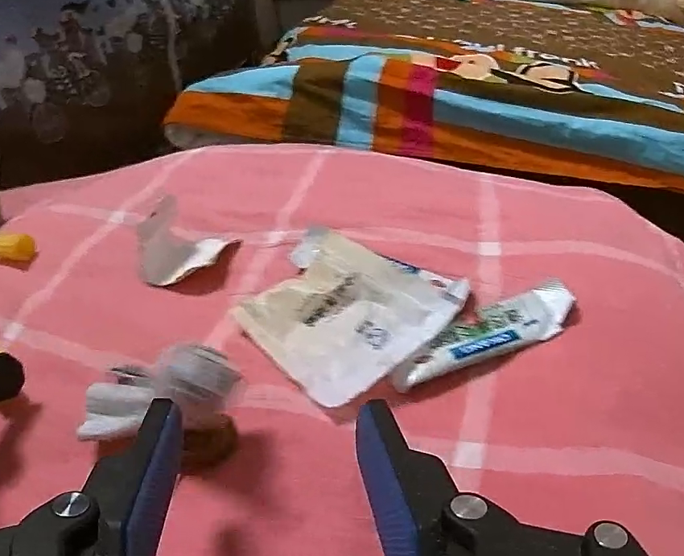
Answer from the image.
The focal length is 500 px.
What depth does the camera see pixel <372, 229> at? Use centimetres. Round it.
24
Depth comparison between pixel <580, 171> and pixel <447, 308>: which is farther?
pixel <580, 171>
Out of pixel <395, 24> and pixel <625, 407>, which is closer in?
pixel <625, 407>
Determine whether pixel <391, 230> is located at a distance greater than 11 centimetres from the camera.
Yes.
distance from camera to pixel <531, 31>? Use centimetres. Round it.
112
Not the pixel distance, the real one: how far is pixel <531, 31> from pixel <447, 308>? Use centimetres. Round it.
124
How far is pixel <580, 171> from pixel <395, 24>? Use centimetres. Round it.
77
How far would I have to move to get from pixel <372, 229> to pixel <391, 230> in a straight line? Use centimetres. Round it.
1
